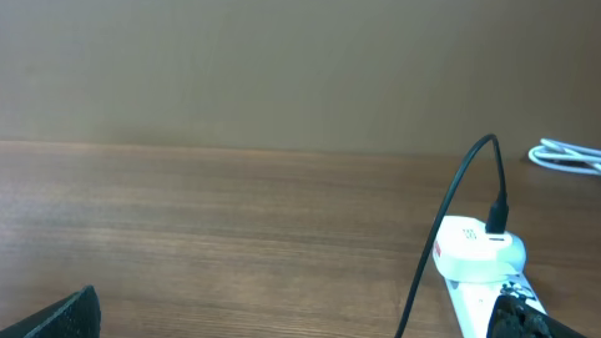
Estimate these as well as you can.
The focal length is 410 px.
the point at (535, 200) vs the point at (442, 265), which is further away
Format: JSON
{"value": "point at (535, 200)"}
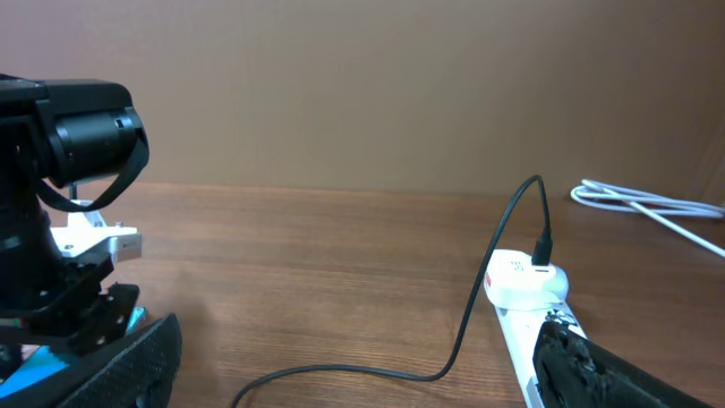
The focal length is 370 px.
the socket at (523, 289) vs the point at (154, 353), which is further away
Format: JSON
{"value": "socket at (523, 289)"}
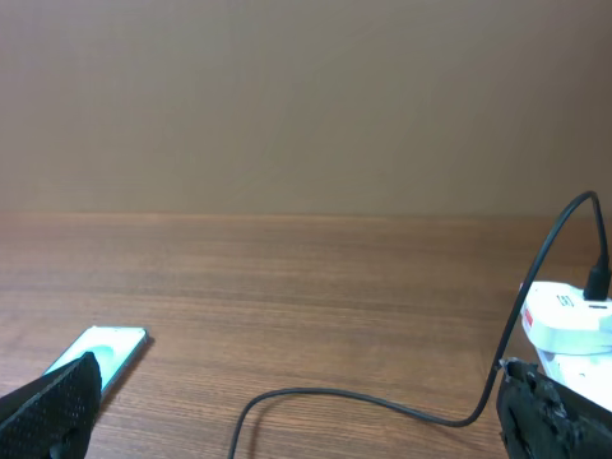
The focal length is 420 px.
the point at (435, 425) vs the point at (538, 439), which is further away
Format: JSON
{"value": "point at (435, 425)"}
